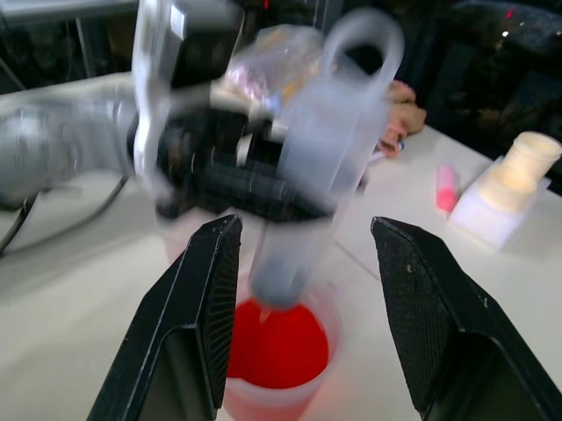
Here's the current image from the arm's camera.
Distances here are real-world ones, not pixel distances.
What's the length of the vector from the spot at column 202, row 278 to the spot at column 253, row 132? Reply in plain English. A straight line from the spot at column 202, row 278 to the spot at column 253, row 132 would be 14.5 centimetres long.
The spot at column 500, row 193: how much farther than the spot at column 202, row 278? Reply in plain English. Along the depth axis, the spot at column 500, row 193 lies beyond the spot at column 202, row 278 by 37.6 centimetres.
Can you tell how far the spot at column 501, row 200 is from the camera? Reply in plain English. Looking through the camera, the spot at column 501, row 200 is about 43.9 centimetres away.
Quick one: depth of the spot at column 253, row 132? Reply in plain English. The range from the camera to the spot at column 253, row 132 is 20.0 centimetres.
How much more depth does the spot at column 286, row 89 have than the spot at column 166, row 296? Reply in plain English. The front-to-back separation from the spot at column 166, row 296 back to the spot at column 286, row 89 is 60.9 centimetres.
Tell me how far it is between the spot at column 174, row 140 and the spot at column 501, row 200. Reply in plain English. The real-world distance between the spot at column 174, row 140 and the spot at column 501, row 200 is approximately 43.4 centimetres.
Between the spot at column 166, row 296 and the spot at column 500, row 193, how far is it? Reply in plain English. As the crow flies, the spot at column 500, row 193 to the spot at column 166, row 296 is 49.1 centimetres.
What's the z-distance of the spot at column 174, row 140 from the camera? Reply in plain English. The spot at column 174, row 140 appears at a camera distance of 17.1 centimetres.
